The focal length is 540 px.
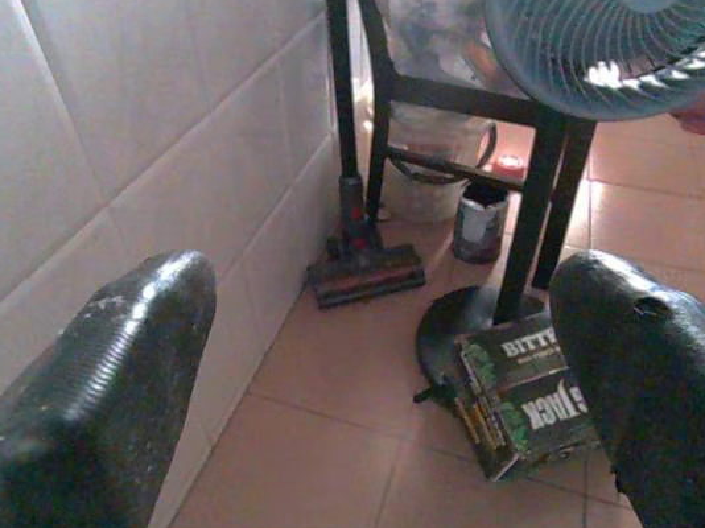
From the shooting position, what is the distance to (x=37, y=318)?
457 millimetres

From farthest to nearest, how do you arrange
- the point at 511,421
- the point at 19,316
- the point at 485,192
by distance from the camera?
the point at 485,192 → the point at 511,421 → the point at 19,316

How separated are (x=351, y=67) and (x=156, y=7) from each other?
461mm

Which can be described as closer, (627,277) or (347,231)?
(627,277)

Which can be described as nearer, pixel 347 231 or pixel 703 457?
pixel 703 457

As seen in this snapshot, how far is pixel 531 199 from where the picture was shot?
0.71m

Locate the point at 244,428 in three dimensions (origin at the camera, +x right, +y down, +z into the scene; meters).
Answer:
(-0.164, 0.249, 0.832)

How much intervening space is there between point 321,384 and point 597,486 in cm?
43.2

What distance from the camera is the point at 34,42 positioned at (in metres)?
0.39

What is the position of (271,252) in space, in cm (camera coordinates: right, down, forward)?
(-12.6, -1.8, 84.3)

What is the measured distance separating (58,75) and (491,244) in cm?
79.4

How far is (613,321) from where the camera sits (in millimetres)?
81

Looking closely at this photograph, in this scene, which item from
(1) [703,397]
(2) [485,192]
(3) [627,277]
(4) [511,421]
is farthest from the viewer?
(2) [485,192]

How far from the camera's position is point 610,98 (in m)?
0.46

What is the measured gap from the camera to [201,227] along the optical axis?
64.8cm

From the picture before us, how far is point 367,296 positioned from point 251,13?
0.52 metres

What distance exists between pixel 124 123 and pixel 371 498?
0.59m

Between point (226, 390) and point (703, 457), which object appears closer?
point (703, 457)

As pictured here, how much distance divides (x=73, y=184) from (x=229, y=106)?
9.36 inches

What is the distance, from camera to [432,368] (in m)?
0.88

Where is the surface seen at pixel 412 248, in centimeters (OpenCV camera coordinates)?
(11.4, -3.0, 103.3)

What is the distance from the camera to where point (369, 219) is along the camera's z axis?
1.06m

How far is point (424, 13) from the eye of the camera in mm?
766
